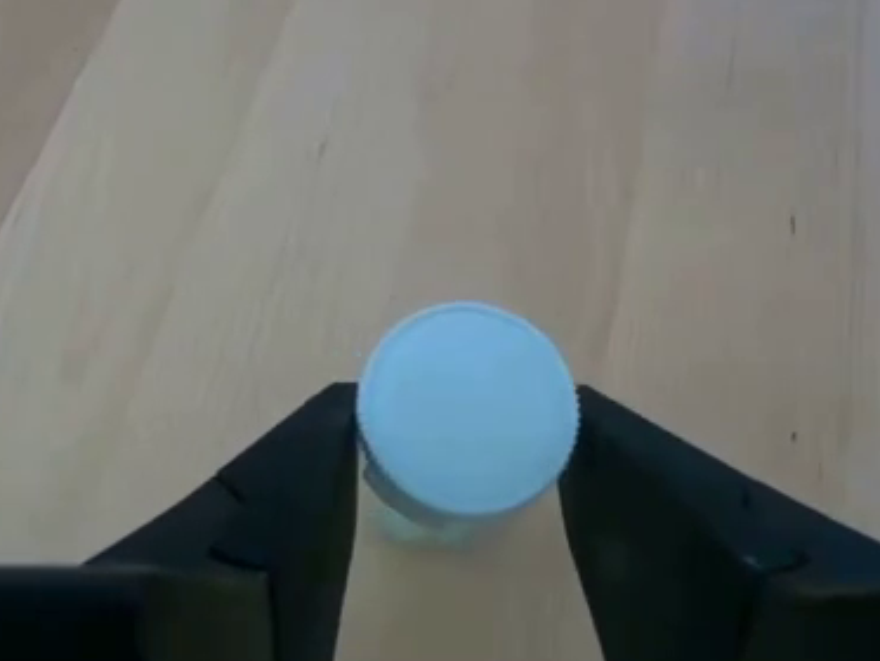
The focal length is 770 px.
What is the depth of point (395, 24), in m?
0.196
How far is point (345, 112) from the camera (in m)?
0.186
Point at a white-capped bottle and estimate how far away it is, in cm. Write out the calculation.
Position in the image: (465, 409)
Edges: (447, 303), (485, 526)
Size in the image = sqrt((485 - 447)^2 + (526 - 303)^2) = 226 px
True size: about 2.8 cm
Depth = focal length * true size / size in the image = 770 * 2.8 / 226 = 9.5 cm
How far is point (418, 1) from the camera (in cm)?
19.9
